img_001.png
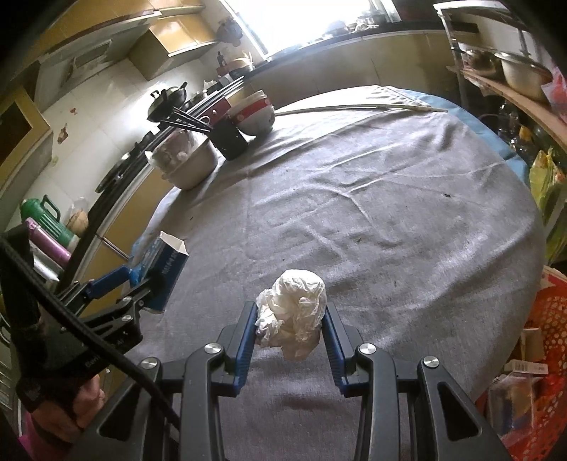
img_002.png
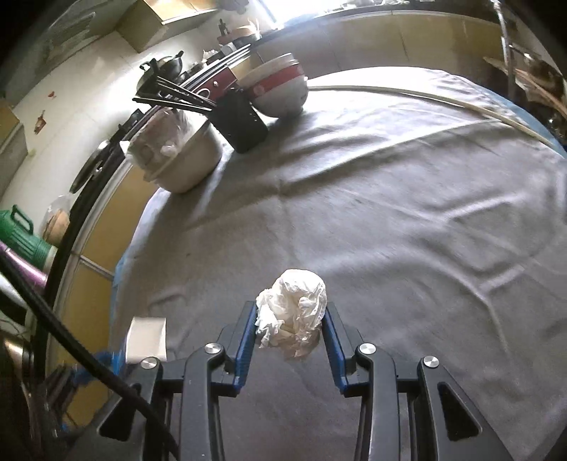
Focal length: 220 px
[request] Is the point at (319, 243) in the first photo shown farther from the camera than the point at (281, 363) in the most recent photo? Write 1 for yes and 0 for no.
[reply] 1
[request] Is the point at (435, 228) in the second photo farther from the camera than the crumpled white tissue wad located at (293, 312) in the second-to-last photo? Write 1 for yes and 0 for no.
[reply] 1
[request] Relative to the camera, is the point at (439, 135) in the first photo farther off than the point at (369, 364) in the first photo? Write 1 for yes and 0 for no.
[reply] 1
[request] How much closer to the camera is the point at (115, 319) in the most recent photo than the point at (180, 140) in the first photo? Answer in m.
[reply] 0.149 meters.
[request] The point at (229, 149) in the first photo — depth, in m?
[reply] 0.510 meters.
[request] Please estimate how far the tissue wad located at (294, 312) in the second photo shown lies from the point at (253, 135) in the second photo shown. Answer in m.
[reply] 0.330 meters.
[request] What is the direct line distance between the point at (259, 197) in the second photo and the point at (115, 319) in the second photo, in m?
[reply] 0.361 meters.
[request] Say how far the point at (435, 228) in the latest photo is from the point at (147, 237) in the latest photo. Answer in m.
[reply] 0.474 meters.
